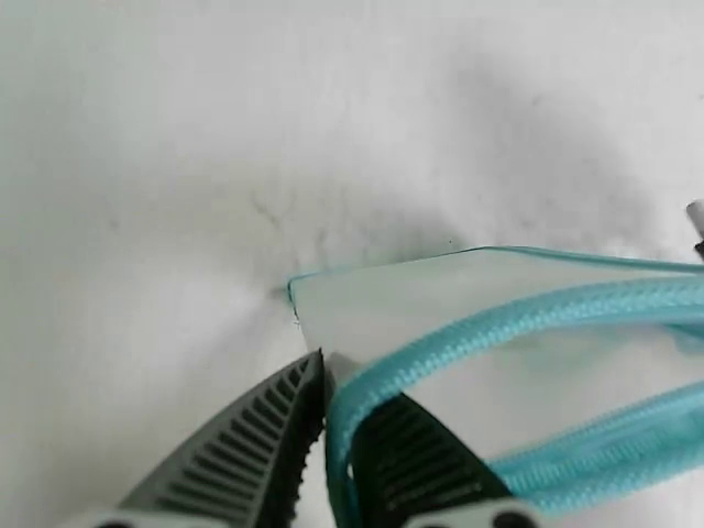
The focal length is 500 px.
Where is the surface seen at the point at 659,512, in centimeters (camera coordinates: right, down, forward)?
(17.8, 14.4, 28.7)

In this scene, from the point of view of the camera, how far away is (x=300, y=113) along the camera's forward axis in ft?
1.051

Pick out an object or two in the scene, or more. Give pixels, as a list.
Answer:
- pouch (440, 303)

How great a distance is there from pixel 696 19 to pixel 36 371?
0.482 meters

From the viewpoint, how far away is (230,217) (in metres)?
0.306

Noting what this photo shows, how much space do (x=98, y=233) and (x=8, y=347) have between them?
0.267 ft

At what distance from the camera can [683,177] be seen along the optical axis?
32.0cm

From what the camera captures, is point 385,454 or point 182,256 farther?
point 182,256

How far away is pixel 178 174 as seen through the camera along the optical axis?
31.0 centimetres

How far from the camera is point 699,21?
341mm

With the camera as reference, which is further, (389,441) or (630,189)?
(630,189)

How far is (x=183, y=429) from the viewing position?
28.1 centimetres

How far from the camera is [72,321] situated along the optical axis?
0.955 feet

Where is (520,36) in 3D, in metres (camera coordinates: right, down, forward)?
(0.114, -0.153, 0.335)

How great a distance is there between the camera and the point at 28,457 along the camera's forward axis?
0.276m

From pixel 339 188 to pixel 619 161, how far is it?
0.593 feet

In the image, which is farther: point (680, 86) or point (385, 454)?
point (680, 86)

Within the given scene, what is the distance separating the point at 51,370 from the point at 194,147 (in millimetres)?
155
